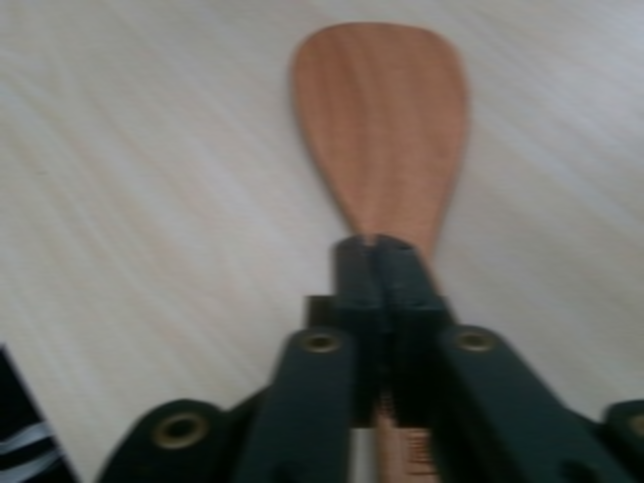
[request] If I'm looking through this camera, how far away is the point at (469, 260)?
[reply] 16.6 cm
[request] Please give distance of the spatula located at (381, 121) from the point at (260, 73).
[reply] 6.5 cm
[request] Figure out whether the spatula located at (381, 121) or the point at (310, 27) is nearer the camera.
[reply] the spatula located at (381, 121)
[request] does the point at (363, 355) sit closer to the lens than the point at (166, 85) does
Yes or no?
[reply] yes
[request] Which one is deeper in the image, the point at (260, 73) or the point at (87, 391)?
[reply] the point at (260, 73)
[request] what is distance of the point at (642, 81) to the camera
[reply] 21.6 cm
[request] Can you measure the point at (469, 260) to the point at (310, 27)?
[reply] 14.4 cm
